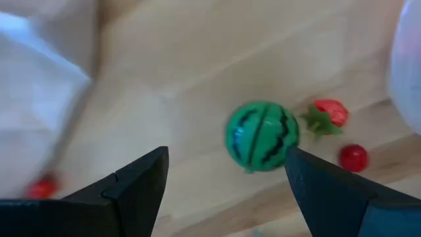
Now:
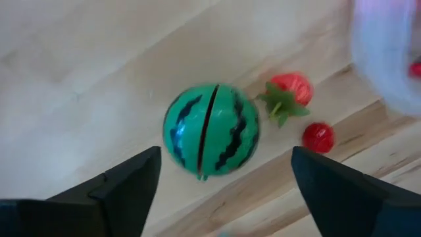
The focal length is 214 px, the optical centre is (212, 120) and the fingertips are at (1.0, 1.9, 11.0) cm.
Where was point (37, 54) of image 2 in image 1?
[146, 67]
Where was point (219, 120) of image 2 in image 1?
[269, 126]
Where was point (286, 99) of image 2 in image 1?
[323, 120]
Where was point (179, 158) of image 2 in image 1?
[235, 152]
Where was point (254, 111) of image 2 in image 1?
[295, 125]
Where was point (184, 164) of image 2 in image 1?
[239, 156]
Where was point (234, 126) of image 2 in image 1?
[279, 133]
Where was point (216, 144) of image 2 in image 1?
[264, 143]
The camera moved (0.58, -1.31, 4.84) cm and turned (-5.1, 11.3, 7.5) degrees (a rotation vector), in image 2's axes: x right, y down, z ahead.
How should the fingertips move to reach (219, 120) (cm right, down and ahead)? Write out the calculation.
In image 1: (269, 126)
Lens distortion: small, but there's too little parallax to triangulate reliably
Depth ≈ 11.8 cm
Right of the camera = (x - centre x) * depth / focal length = (219 - 212) * 11.8 / 214 = 0.4 cm
Down from the camera = (y - centre y) * depth / focal length = (120 - 120) * 11.8 / 214 = 0.0 cm
Offset = (right, down, depth) - fingertips = (0.4, 0.0, 11.8) - (1.0, 1.9, 11.0) = (-0.6, -1.9, 0.8) cm
Between the fingers? maybe
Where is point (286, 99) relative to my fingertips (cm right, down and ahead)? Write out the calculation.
In image 1: (323, 120)
Lens distortion: small, but there's too little parallax to triangulate reliably
Depth ≈ 14.6 cm
Right of the camera = (x - centre x) * depth / focal length = (286 - 212) * 14.6 / 214 = 5.0 cm
Down from the camera = (y - centre y) * depth / focal length = (99 - 120) * 14.6 / 214 = -1.4 cm
Offset = (right, down, depth) - fingertips = (5.0, -1.4, 14.6) - (1.0, 1.9, 11.0) = (4.0, -3.3, 3.6) cm
Between the fingers? no
